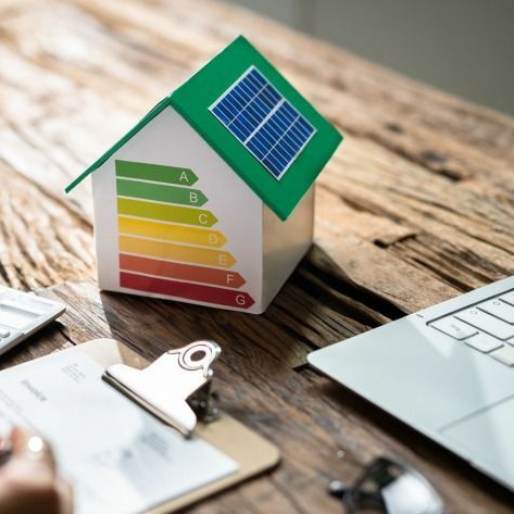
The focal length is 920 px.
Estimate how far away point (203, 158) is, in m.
0.895
